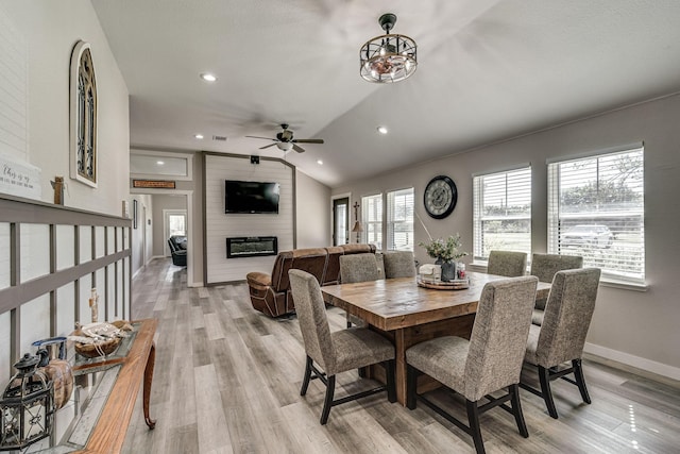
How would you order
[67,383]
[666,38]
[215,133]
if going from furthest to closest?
[215,133], [666,38], [67,383]

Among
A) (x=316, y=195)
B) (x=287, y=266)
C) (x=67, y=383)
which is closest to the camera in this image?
(x=67, y=383)

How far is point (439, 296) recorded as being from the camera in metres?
2.44

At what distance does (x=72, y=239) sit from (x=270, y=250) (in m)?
5.94

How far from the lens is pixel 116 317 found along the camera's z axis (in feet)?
8.64

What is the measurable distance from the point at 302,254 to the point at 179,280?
5.12m

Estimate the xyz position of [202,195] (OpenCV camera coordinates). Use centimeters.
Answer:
(-307, -71, 685)

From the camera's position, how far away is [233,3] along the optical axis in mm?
2346

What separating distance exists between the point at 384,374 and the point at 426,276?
3.18ft

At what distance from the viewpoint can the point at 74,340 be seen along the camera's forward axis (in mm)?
1322

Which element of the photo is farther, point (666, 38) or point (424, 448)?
point (666, 38)

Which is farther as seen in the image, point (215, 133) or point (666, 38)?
point (215, 133)

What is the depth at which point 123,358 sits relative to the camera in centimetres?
142

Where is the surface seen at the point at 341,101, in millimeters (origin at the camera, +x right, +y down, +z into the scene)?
(22, -1731, 4242)

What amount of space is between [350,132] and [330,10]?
9.19 ft

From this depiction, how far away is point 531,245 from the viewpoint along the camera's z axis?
3777mm

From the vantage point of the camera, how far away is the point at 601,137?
3.13 m

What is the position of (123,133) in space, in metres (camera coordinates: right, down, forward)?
(-2.49, -1.08, 3.54)

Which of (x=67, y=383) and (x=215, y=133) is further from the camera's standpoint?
(x=215, y=133)

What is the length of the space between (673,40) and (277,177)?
6.71 m

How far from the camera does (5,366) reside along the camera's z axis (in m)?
1.00

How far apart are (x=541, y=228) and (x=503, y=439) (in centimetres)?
259

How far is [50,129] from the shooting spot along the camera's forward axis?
152 cm
